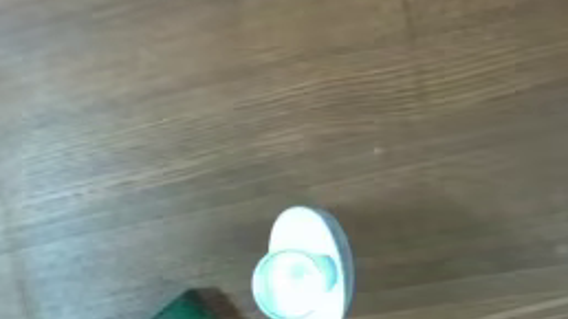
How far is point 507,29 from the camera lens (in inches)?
15.97

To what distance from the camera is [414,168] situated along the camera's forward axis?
408 millimetres

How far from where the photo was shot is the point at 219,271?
0.42 metres

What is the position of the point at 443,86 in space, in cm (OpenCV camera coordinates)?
(9.4, -4.2, 40.9)

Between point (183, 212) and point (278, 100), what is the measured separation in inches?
3.39

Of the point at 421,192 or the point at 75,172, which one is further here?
the point at 75,172

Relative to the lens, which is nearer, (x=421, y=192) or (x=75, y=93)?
(x=421, y=192)

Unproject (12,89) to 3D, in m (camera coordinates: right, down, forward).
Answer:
(-0.162, -0.043, 0.453)

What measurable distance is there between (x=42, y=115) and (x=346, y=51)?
0.19 metres

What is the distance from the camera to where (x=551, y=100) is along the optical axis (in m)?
0.40

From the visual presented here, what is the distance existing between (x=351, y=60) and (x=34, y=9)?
0.20m

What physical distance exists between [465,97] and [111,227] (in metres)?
0.22

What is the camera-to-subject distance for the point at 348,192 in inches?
16.29

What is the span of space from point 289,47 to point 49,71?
0.15 meters

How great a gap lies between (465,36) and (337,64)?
0.08 meters

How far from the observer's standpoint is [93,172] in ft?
1.45

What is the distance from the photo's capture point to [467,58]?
1.339 ft

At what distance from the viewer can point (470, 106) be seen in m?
0.41

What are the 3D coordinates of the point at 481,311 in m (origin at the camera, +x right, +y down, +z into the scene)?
(0.112, 0.086, 0.396)

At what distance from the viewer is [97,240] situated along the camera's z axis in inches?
17.19
